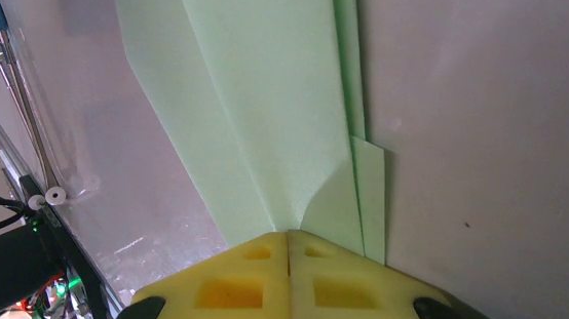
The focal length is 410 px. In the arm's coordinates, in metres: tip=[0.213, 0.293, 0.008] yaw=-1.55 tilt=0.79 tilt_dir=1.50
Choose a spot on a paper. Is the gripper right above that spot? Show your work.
Paper: pixel (245, 27)
Where the gripper would land: (294, 249)
Offset right in the image: about -0.013 m
Offset up in the image: about 0.050 m
Image right, in the arm's axes = (cos(yaw), sin(yaw)) = (cos(-1.55), sin(-1.55)) = (0.021, -1.000)
Image up, in the arm's axes = (-sin(yaw), cos(yaw)) = (1.000, 0.021)
Move = offset right * image right + offset up * image up = -0.013 * (0.021, -1.000) + 0.050 * (1.000, 0.021) = (0.050, 0.014) m
Target = tip + move = (0.213, 0.293) + (0.050, 0.014) = (0.263, 0.307) m
Distance to move = sqrt(0.050^2 + 0.014^2) = 0.052 m
Lined up (within 0.02 m)? 0.052 >= 0.02, so no
